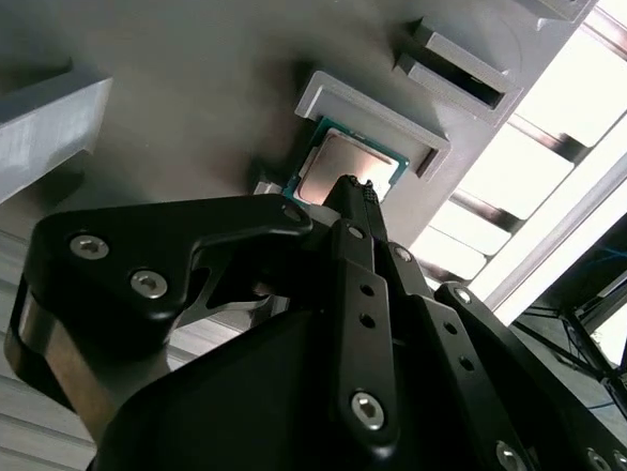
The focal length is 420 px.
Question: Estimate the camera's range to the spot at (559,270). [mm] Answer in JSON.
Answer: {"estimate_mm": 205}

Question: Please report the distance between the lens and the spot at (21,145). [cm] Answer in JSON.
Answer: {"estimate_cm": 12.6}

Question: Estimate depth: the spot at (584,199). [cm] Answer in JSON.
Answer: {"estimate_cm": 18.5}

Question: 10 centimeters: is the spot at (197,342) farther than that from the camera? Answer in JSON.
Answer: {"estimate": true}

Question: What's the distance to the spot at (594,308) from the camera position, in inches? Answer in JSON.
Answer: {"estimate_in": 43.5}

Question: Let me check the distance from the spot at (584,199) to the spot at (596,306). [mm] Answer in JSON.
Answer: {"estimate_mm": 1127}

